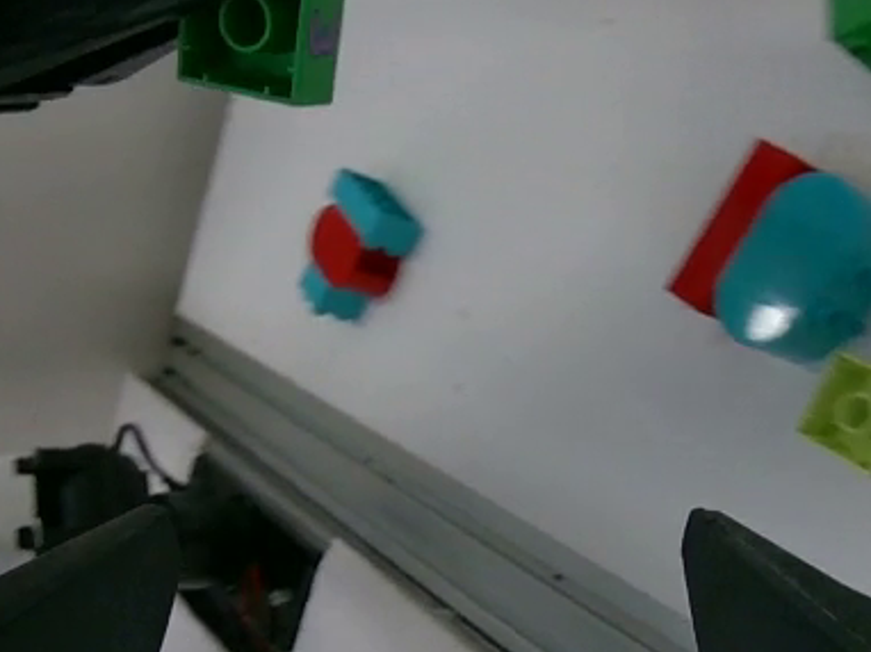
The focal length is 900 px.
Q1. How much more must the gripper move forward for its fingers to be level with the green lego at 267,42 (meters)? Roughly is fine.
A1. 0.11

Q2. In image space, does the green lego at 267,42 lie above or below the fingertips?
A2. above

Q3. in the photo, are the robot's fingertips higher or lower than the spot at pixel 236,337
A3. lower

